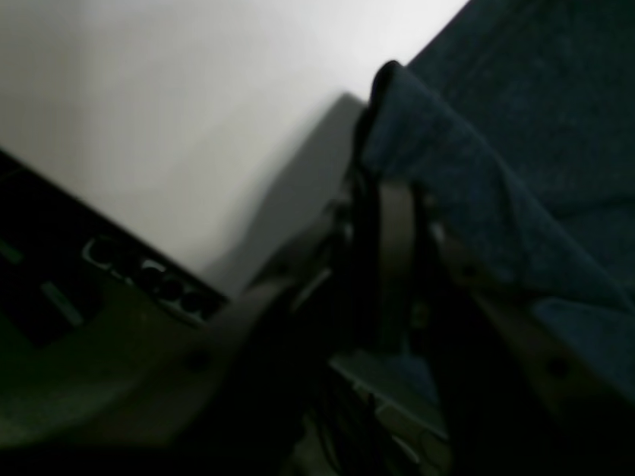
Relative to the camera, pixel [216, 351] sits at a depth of 6.7 centimetres.
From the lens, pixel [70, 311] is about 76.6 centimetres away.
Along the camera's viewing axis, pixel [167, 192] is 12.5 centimetres out.
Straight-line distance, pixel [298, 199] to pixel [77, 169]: 6.0 centimetres.
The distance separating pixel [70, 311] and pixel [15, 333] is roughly 9.9 centimetres.
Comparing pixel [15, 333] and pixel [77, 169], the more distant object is pixel [15, 333].
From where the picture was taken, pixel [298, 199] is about 13.5 centimetres away.
